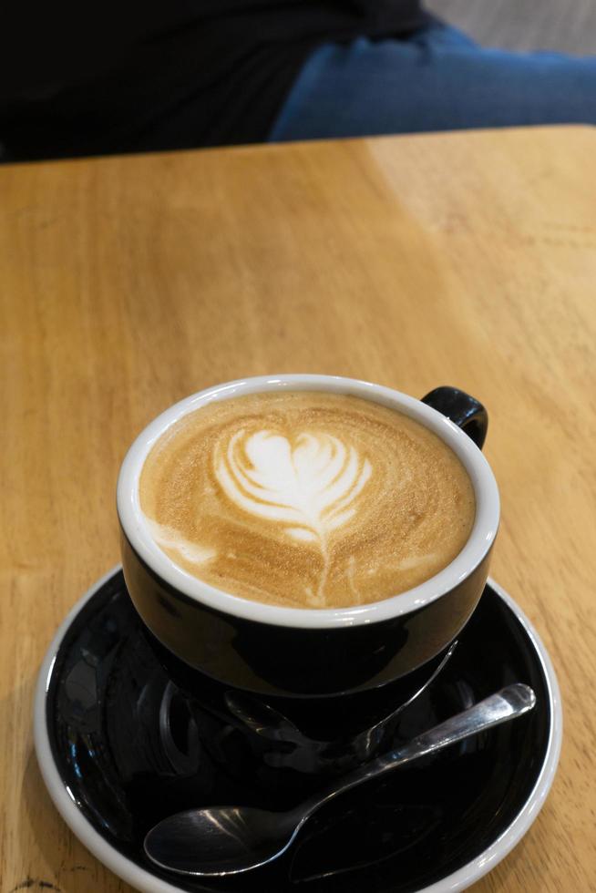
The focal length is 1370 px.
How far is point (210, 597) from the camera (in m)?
0.35
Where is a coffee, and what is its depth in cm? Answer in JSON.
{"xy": [306, 497], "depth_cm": 39.6}
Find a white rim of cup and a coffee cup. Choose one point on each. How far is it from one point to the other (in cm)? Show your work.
White rim of cup: at (313, 614), depth ≈ 34.6 cm
Coffee cup: at (303, 645), depth ≈ 34.8 cm
Offset across the image ≈ 0.8 cm
Depth offset = 34.8 − 34.6 = 0.2 cm
Distance = √(offset across the image² + depth offset²) = √(0.8² + 0.2²) = 0.8 cm
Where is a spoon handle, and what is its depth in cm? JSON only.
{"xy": [436, 739], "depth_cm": 38.7}
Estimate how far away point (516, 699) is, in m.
0.39
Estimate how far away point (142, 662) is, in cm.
42.2
